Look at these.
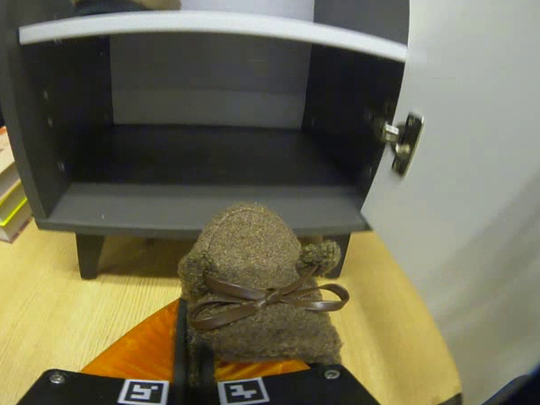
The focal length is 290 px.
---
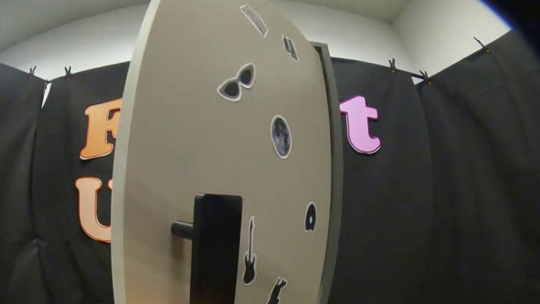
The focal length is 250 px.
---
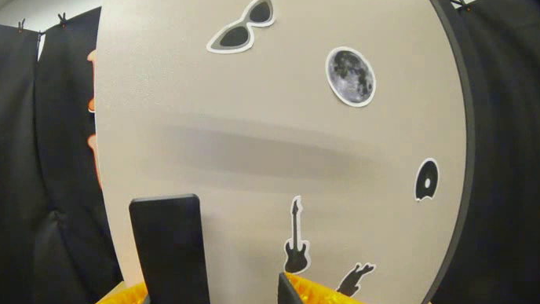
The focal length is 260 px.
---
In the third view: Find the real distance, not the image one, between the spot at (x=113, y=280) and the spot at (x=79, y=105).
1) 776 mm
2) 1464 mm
1)
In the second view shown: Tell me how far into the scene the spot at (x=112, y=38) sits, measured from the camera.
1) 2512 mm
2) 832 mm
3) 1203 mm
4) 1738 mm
3)
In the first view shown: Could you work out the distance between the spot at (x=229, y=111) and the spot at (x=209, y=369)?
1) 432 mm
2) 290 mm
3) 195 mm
1)
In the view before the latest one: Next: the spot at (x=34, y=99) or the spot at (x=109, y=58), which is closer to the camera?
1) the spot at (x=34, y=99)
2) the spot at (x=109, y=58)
1)
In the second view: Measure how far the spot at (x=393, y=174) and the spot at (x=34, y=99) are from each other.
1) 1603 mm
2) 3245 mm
1)
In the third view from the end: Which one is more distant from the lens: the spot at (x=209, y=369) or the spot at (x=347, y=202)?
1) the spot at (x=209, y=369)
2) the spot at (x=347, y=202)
2)
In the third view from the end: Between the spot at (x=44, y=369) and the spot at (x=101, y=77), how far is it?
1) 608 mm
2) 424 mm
2)
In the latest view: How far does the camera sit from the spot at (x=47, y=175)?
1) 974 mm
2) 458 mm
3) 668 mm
3)
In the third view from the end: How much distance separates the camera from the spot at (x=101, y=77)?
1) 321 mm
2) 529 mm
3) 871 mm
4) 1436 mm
1)
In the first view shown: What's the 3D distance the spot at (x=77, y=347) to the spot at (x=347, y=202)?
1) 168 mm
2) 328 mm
2)
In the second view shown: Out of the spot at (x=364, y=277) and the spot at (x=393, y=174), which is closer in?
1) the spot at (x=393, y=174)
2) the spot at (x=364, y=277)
2)
